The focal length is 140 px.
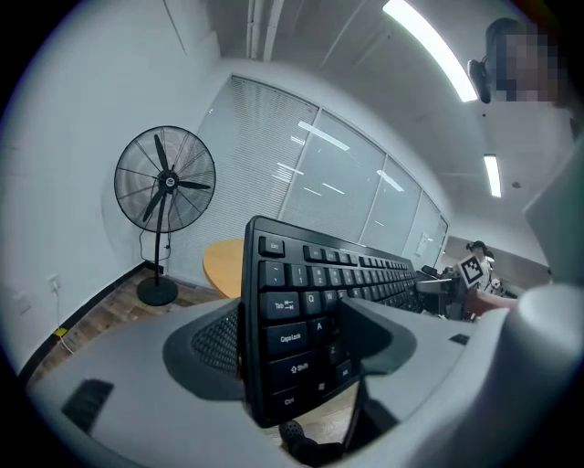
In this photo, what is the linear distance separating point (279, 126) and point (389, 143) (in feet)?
5.23

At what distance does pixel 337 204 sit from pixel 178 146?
1.39 meters

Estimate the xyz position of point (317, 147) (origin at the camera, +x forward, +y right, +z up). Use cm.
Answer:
(111.4, 21.6, 76.8)

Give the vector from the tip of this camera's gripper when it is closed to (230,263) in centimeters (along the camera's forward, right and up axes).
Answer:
(54.3, -32.5, -10.2)

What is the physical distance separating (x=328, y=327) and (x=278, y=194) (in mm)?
1085

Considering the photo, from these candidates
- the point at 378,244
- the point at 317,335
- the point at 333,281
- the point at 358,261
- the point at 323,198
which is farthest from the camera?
the point at 378,244

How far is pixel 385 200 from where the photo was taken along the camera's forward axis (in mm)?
1711

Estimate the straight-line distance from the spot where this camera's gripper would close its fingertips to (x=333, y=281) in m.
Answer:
0.03

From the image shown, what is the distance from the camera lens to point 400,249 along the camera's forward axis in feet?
7.56

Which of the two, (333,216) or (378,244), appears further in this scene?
(378,244)

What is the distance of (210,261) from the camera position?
1.898 ft

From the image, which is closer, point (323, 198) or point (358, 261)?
point (358, 261)

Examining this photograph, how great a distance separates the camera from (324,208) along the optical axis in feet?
4.31

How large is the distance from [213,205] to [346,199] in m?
1.26

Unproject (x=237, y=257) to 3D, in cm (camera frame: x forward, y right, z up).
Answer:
(75.8, -32.0, -14.1)

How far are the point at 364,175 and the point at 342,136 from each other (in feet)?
1.66

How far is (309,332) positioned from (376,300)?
0.09 metres

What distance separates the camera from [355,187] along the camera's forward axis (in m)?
1.41

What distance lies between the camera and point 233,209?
0.99m

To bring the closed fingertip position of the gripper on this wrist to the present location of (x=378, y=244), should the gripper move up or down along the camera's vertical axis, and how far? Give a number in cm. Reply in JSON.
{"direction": "down", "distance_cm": 12.0}

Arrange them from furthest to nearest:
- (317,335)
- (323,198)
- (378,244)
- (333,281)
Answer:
(378,244)
(323,198)
(333,281)
(317,335)

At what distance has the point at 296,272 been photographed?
10.4cm

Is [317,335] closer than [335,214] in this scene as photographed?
Yes

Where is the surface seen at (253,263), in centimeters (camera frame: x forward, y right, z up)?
(9.8, -2.9, -2.3)

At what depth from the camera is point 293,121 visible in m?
0.97

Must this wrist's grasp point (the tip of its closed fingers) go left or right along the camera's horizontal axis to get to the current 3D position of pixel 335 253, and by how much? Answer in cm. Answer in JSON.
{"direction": "right", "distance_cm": 3.3}

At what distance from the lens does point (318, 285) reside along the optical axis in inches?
4.20
